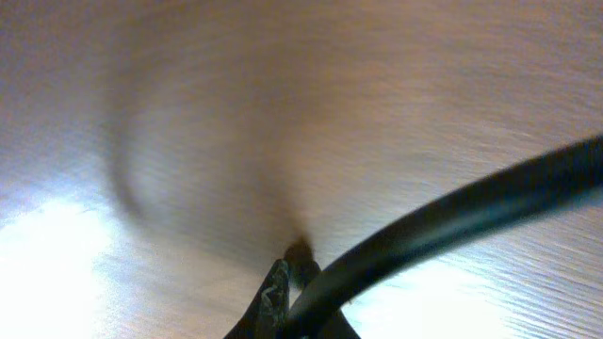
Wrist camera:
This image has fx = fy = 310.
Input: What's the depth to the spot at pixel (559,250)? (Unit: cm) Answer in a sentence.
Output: Seen from the camera, the spot at pixel (559,250) lies at a depth of 9.5 centimetres.
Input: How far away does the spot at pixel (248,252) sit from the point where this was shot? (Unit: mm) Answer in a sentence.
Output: The depth of the spot at pixel (248,252) is 99 millimetres.
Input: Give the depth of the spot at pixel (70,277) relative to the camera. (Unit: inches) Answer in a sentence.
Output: Measured from the camera, the spot at pixel (70,277) is 4.1 inches away.
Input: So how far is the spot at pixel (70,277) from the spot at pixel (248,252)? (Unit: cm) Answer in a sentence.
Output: The distance of the spot at pixel (70,277) from the spot at pixel (248,252) is about 6.3 centimetres.
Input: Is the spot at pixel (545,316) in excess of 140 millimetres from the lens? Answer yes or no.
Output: No
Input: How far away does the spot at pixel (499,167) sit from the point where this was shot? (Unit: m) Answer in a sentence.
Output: The distance between the lens and the spot at pixel (499,167) is 0.090 metres.
